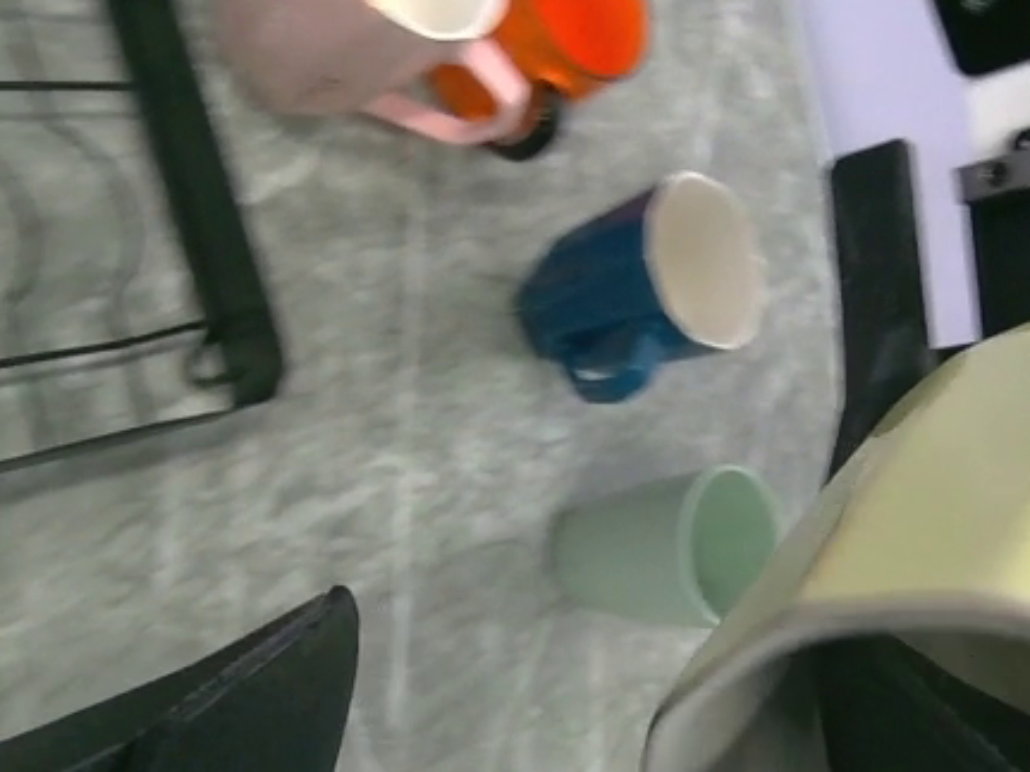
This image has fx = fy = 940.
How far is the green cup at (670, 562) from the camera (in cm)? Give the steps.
Physical span ≈ 7.1 cm
Edges: (650, 482), (686, 624)
Span in the image = √((686 - 650)² + (624 - 482)²) = 146 px
Distance = focal length · physical span / span in the image = 940 · 7.1 / 146 = 45.7 cm
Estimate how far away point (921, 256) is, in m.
0.214
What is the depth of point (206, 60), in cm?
38.9
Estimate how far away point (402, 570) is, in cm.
43.5
